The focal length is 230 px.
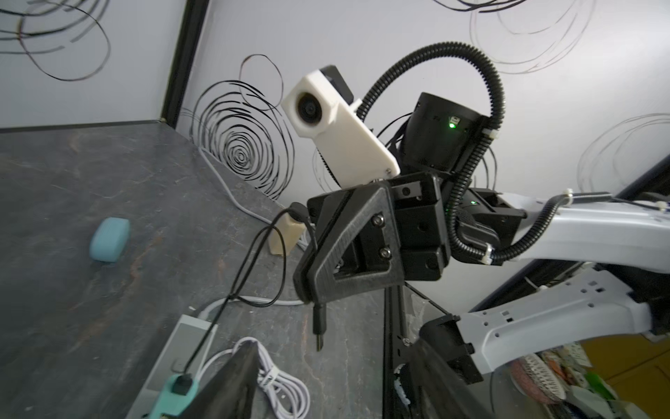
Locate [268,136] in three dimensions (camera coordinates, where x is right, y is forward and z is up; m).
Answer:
(-0.172, 0.625, 0.189)

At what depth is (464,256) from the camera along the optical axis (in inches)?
7.51

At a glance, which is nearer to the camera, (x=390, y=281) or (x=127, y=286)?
(x=390, y=281)

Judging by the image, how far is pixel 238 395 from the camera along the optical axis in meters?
0.076

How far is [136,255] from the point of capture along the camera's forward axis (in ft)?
1.086

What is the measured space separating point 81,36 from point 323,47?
437 millimetres

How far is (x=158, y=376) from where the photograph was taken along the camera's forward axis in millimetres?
229

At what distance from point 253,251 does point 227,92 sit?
16.20 inches

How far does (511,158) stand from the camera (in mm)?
522

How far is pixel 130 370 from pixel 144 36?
59.0cm

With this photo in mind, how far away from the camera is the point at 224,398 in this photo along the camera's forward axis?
6.6 centimetres

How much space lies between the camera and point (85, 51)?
16.58 inches

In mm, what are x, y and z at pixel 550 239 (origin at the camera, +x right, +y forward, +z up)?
(216, 233, -25)

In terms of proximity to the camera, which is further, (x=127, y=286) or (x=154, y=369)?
(x=127, y=286)

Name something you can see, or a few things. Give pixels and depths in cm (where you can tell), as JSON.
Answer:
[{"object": "power strip", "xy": [170, 347], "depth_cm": 25.1}, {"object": "blue headset case", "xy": [108, 239], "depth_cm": 29.2}, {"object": "black cable", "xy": [254, 261]}, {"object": "table", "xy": [72, 182], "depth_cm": 35.7}]

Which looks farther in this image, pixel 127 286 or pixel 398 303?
pixel 398 303

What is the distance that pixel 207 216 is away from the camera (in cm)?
45.7

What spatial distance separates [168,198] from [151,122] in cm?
28.3
